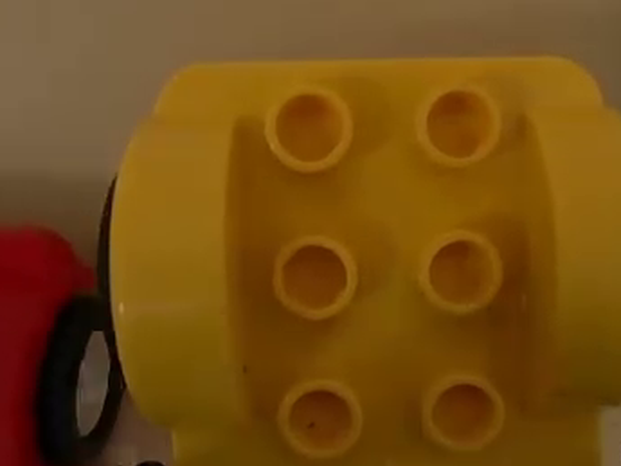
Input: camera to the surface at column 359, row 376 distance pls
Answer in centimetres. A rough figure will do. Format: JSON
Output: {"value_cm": 8}
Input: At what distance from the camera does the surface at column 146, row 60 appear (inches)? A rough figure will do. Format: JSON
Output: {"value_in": 5}
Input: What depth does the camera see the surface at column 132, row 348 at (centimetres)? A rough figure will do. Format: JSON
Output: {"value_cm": 7}
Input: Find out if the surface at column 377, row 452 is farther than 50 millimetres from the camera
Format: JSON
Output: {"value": true}
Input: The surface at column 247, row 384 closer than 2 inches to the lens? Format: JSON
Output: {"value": false}
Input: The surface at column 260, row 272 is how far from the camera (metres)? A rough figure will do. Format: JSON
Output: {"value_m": 0.08}
